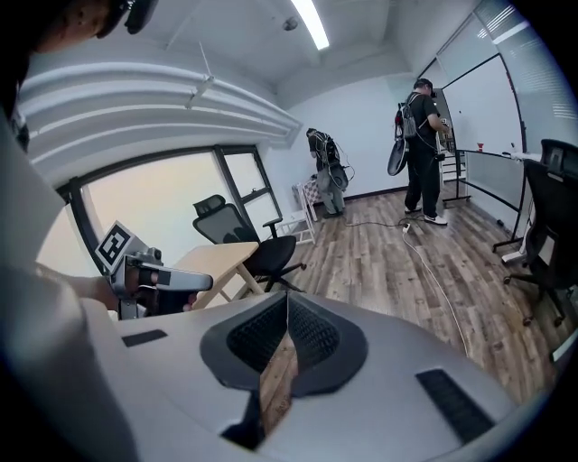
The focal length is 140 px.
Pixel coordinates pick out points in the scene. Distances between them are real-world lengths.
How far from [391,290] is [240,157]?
2.642 meters

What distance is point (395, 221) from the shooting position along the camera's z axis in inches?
65.64

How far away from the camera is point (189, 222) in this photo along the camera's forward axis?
1.318m

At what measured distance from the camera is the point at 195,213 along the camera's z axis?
139.6cm

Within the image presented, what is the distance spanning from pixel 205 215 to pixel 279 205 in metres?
1.779

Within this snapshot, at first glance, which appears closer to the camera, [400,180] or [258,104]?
[258,104]

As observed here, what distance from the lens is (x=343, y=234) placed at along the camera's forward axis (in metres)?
1.910

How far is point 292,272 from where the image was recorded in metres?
1.535

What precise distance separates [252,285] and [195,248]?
729 mm

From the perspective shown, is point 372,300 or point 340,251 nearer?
point 372,300

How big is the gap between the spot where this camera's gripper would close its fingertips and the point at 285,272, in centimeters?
135.4

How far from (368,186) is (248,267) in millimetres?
3003

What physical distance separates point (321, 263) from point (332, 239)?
0.518 metres

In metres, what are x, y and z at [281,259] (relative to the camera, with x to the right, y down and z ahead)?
(-0.072, 0.249, 1.039)

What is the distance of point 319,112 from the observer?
2418 millimetres

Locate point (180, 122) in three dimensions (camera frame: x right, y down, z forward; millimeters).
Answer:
(-1090, -1041, 915)

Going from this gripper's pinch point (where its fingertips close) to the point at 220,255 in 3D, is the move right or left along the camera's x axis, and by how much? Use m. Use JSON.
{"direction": "left", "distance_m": 0.399}

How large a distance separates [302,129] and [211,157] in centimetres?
218.2

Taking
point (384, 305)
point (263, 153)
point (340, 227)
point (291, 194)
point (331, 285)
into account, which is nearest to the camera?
point (384, 305)

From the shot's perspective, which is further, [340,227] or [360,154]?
[360,154]

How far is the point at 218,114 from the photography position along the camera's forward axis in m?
1.183

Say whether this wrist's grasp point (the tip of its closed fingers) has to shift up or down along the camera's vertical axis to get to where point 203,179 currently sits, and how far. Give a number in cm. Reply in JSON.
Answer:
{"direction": "up", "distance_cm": 67.2}

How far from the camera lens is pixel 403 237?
1.321m

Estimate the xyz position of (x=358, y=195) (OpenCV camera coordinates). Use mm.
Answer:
(1582, -755, 2964)

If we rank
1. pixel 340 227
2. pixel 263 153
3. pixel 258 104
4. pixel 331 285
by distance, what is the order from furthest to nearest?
pixel 263 153 → pixel 340 227 → pixel 258 104 → pixel 331 285

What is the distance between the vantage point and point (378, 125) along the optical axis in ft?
6.829

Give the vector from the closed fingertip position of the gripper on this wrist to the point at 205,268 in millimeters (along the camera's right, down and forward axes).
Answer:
(-447, 166, 536)
